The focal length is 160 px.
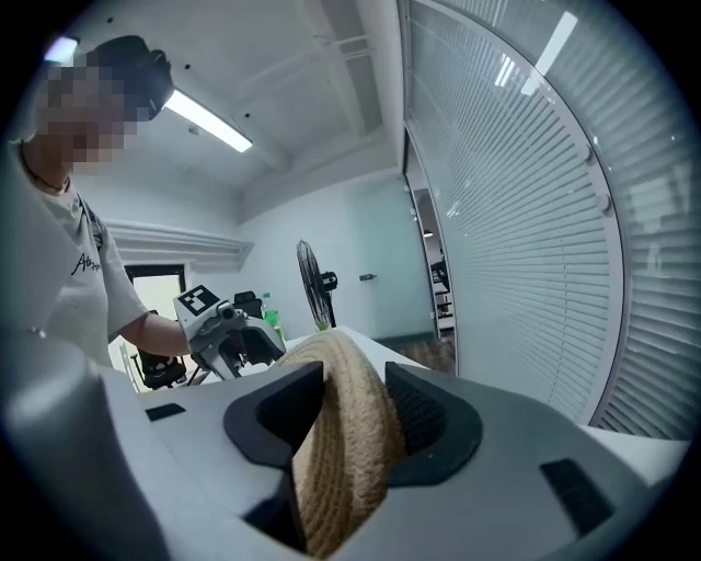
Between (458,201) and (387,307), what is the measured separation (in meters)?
1.65

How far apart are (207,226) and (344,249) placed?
240.6 cm

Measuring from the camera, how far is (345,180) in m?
2.26

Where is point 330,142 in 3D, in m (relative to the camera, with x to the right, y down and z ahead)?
(-0.365, -2.353, 2.319)

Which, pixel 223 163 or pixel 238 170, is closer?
pixel 223 163

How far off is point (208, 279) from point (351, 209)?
2.58 meters

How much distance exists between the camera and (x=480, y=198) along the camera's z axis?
0.56m

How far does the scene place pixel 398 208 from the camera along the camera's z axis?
2.08 meters

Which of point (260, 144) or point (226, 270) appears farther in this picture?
point (226, 270)

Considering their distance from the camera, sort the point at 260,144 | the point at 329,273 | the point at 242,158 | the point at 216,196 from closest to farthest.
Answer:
1. the point at 329,273
2. the point at 260,144
3. the point at 242,158
4. the point at 216,196

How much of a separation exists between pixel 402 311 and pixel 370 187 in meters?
1.79

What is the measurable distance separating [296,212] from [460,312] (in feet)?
8.46

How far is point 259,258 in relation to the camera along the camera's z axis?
2.72m

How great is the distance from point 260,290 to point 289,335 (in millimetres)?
967

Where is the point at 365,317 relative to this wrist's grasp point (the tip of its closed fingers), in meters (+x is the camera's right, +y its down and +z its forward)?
(0.197, 0.449, 2.188)

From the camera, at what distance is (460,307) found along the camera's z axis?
1.06 m

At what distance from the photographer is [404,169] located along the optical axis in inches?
74.52

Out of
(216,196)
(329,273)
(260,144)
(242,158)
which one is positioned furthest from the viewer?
(216,196)

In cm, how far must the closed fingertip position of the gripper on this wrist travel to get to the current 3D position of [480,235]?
85.1

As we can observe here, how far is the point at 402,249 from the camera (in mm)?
2109

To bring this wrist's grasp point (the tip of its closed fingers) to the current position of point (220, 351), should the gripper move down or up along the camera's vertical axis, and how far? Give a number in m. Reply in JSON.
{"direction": "down", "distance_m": 0.047}

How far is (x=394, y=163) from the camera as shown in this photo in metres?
2.07

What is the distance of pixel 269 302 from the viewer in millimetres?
608

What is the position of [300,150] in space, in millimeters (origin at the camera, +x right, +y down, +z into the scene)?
(-908, -2330, 2429)

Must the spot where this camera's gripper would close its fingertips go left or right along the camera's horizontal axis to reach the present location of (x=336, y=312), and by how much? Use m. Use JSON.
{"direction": "left", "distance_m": 0.212}

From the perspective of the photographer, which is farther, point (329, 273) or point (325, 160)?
point (325, 160)

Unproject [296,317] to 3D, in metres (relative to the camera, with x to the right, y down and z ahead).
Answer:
(-0.897, 0.577, 2.572)
